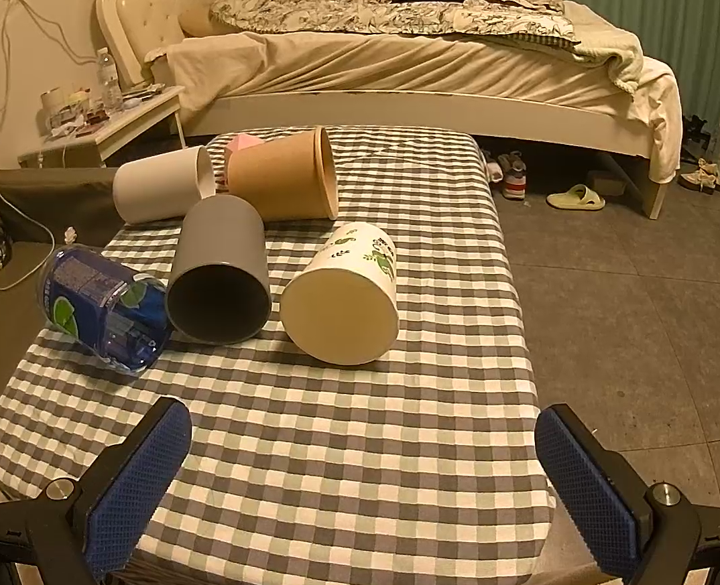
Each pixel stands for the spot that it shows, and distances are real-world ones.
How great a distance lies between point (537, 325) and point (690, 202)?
1.294 meters

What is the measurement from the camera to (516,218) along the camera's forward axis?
1308 millimetres

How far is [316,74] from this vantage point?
120.8 cm

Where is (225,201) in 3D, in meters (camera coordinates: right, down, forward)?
(-0.101, -0.068, 0.294)

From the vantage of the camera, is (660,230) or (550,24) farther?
(660,230)

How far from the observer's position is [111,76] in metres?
0.921

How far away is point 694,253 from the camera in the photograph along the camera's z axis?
3.779 feet

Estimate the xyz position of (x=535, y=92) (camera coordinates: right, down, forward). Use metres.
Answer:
(0.565, -0.642, 1.130)

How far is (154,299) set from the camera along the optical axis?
253mm

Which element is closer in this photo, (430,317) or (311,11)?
(430,317)

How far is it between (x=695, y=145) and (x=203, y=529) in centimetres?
321.3

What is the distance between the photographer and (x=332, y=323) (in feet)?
0.787

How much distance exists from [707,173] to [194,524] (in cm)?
245.3

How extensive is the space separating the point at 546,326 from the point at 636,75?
900 millimetres

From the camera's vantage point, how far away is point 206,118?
1323mm

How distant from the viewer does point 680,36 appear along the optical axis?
1833mm

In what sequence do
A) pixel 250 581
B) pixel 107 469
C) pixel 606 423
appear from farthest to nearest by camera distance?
1. pixel 606 423
2. pixel 250 581
3. pixel 107 469

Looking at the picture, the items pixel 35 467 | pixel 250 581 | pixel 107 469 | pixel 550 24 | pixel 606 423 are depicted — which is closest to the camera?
pixel 107 469

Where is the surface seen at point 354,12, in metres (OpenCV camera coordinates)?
(-0.020, -0.981, 1.210)

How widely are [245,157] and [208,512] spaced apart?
276 mm

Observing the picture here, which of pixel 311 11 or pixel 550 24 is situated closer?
pixel 550 24

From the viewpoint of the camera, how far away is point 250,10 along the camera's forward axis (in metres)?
1.297

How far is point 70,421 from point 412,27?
1344 millimetres
